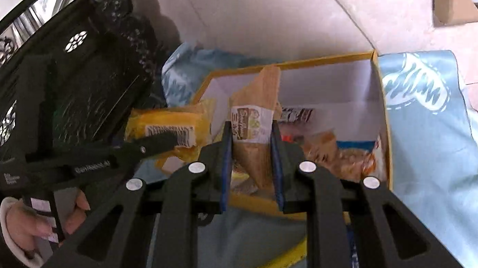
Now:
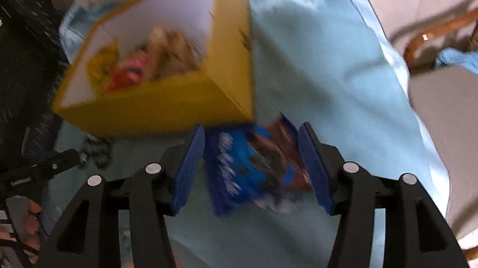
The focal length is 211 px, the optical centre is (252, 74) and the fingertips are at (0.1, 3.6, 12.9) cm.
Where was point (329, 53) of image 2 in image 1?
[439, 160]
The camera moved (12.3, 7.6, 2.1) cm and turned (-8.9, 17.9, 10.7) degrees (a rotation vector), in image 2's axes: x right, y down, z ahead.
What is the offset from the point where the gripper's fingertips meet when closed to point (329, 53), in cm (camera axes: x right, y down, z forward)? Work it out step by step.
Same point in image 1: (439, 160)
Lens distortion: too large to triangulate
Depth ≈ 26.0 cm
Right of the camera ≈ 9.9 cm
Down from the camera ≈ -2.7 cm
Offset = (right, down, depth) − fingertips = (9.9, -2.7, 26.0) − (0.1, 3.6, 12.9) = (9.8, -6.3, 13.1) cm
If I closed now, would that point be between the fingertips? no
